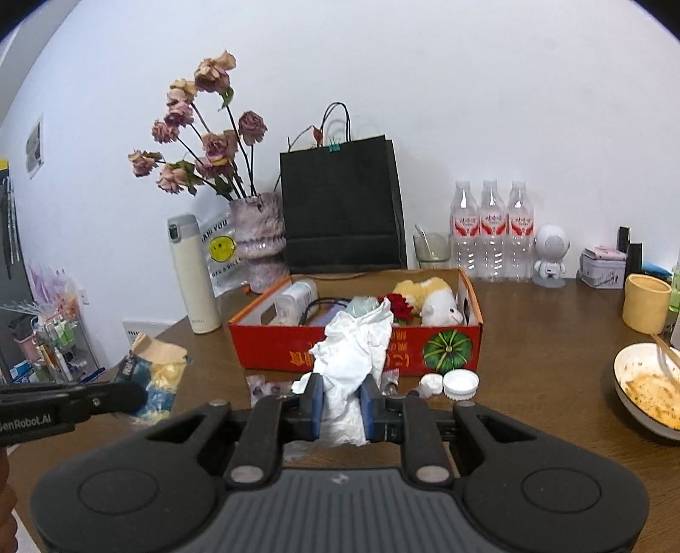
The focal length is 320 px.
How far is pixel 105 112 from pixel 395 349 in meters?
1.38

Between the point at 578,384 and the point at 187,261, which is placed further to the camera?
the point at 187,261

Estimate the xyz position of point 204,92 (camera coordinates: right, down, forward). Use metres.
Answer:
(-0.395, -0.616, 0.693)

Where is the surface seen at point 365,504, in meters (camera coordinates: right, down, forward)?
(0.004, 0.035, 0.048)

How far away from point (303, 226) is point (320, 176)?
11.4cm

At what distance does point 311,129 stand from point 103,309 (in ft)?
4.44

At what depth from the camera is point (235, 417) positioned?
8.6 centimetres

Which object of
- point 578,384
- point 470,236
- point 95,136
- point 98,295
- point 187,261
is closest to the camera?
point 578,384

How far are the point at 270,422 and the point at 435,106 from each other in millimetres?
718

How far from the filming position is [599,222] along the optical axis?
541 mm

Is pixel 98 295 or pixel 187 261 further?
pixel 98 295

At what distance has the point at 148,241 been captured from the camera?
3.194 ft

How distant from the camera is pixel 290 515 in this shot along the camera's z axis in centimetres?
4.5

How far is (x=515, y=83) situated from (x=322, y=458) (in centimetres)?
78.1

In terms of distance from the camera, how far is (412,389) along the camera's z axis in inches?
13.40

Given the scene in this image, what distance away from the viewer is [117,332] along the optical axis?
127.8cm

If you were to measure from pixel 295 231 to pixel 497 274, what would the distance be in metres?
0.46

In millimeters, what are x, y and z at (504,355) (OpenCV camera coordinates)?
(219, 65, 381)

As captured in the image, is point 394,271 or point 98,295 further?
point 98,295

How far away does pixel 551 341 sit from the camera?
39.0 centimetres

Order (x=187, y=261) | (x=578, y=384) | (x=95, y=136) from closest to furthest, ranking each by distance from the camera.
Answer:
(x=578, y=384)
(x=187, y=261)
(x=95, y=136)

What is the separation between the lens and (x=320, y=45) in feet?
1.87

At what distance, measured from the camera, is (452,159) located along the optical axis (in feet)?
2.00
